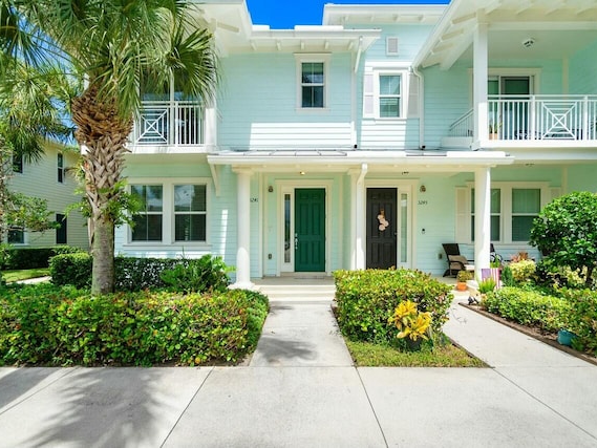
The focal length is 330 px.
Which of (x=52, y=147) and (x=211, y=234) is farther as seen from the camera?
(x=52, y=147)

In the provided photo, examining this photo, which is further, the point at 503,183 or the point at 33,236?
the point at 33,236

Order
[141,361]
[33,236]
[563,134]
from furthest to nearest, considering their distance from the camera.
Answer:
[33,236]
[563,134]
[141,361]

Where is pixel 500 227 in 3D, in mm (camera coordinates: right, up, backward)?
(6213, -97, -9855)

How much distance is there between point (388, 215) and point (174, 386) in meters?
7.81

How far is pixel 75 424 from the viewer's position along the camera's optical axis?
2857 mm

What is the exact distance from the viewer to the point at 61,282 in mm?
7747

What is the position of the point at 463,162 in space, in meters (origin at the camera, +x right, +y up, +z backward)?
(3.88, 1.46, -7.60)

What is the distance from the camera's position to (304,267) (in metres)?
9.85

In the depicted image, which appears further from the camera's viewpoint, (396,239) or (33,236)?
(33,236)

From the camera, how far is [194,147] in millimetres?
8242

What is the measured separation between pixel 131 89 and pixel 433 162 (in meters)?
6.34

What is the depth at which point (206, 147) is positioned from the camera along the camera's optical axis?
818 centimetres

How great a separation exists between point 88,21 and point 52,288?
423 cm

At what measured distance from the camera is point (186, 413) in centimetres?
299

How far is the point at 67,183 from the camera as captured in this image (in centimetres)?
1745

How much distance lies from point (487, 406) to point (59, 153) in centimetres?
2014

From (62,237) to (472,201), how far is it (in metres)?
18.6

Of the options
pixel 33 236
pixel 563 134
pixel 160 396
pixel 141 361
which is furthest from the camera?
pixel 33 236

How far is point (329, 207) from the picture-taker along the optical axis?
975cm

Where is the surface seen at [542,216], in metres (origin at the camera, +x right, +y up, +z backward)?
(4.82, 0.14, -6.31)

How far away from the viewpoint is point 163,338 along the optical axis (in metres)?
3.96

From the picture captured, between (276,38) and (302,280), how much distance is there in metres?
6.63
